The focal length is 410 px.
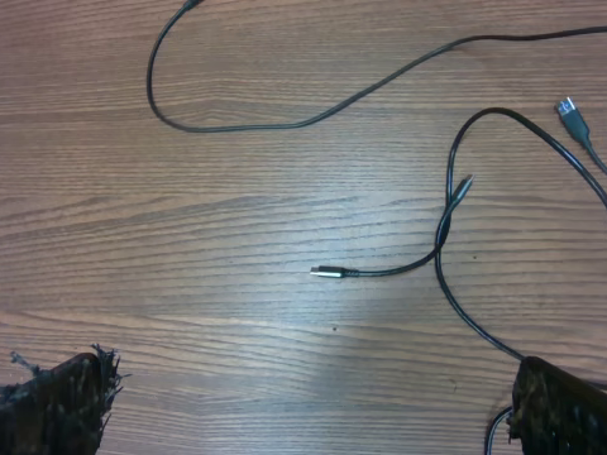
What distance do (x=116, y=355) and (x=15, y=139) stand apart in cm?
26.3

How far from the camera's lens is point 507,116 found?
0.383 metres

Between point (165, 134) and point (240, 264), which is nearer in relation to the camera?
point (240, 264)

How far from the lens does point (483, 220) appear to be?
37.5 cm

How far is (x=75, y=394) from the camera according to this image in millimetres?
81

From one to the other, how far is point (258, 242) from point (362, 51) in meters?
0.218

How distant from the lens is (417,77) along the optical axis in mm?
399

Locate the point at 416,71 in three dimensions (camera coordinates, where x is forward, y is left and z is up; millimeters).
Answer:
(400, -112, 155)

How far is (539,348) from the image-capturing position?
0.356 m

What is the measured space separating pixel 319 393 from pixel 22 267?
13.20 inches

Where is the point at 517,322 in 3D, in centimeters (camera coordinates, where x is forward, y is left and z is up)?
(36.1, -19.3, -8.6)

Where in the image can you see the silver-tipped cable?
[372,271]

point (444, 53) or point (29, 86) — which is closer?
point (444, 53)

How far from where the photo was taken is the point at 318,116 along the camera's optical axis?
40.9 centimetres

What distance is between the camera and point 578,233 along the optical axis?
362 mm

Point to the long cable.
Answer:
[296, 124]

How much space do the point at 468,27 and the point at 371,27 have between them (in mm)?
96

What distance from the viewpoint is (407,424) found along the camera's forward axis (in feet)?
1.199

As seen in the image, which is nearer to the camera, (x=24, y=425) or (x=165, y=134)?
(x=24, y=425)
